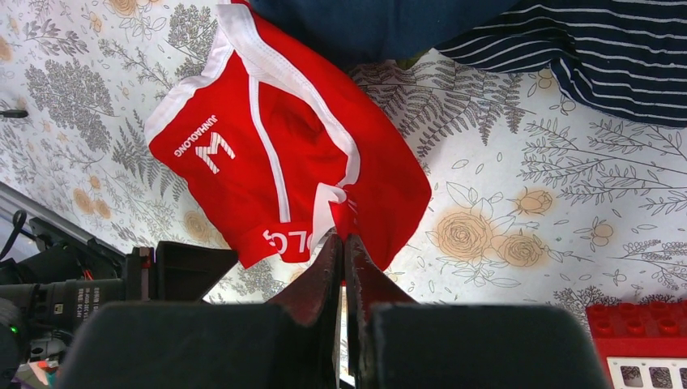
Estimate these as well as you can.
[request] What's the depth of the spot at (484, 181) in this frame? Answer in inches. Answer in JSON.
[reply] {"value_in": 9.7}
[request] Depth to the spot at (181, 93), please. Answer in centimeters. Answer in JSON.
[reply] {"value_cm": 31.4}
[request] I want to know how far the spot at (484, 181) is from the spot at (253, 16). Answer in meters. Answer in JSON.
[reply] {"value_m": 0.186}
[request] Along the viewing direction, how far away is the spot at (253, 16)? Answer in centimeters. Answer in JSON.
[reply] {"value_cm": 21.2}
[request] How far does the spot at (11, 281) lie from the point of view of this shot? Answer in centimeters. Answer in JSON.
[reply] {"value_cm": 45.5}
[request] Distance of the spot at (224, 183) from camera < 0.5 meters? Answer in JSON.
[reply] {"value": true}
